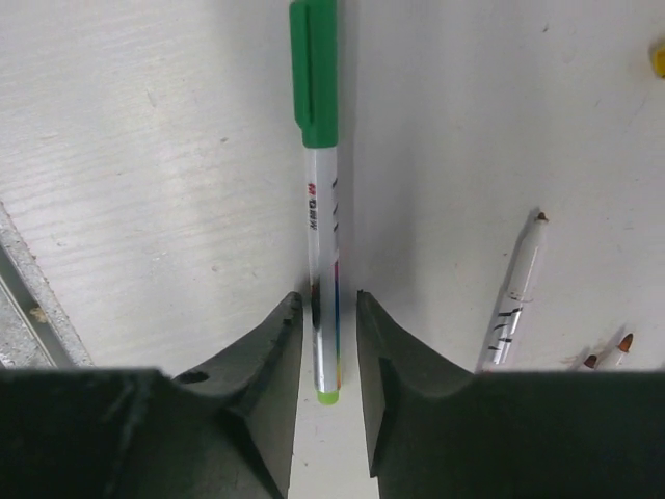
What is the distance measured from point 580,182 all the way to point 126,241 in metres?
0.158

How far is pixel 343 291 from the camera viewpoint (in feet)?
0.494

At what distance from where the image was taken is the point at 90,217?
0.139 m

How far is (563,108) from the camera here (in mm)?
126

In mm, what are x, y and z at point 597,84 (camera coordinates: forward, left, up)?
(123, -81, 52)

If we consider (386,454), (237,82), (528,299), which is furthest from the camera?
(528,299)

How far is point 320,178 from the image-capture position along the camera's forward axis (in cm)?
12.7

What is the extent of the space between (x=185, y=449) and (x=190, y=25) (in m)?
0.118

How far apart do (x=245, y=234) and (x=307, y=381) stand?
0.067 meters

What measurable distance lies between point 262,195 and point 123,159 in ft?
0.153

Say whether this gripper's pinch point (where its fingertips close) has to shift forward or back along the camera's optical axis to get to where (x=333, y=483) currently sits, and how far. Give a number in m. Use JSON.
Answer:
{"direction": "forward", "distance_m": 0.041}

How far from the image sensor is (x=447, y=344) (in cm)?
16.0

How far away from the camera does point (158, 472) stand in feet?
0.116

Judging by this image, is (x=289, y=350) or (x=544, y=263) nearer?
(x=289, y=350)

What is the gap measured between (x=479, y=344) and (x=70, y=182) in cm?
16.0

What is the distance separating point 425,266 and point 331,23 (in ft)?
0.276

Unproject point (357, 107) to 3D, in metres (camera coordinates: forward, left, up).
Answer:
(0.126, -0.007, 0.045)

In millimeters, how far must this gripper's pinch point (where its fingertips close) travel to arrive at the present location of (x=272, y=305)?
22

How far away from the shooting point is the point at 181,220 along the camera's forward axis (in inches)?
5.51

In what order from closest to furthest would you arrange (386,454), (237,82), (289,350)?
1. (386,454)
2. (289,350)
3. (237,82)

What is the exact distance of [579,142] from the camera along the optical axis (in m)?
0.130

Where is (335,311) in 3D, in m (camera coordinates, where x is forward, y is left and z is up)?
(0.146, 0.000, -0.021)

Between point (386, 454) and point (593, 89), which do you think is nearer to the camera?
point (386, 454)

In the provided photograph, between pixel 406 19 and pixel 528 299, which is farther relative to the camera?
pixel 528 299

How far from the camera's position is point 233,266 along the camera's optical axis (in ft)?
0.481

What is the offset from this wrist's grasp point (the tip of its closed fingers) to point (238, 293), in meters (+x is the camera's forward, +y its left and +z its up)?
(0.002, 0.034, 0.002)

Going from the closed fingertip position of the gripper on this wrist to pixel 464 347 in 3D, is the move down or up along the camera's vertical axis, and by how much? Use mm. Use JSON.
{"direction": "down", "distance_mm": 20}
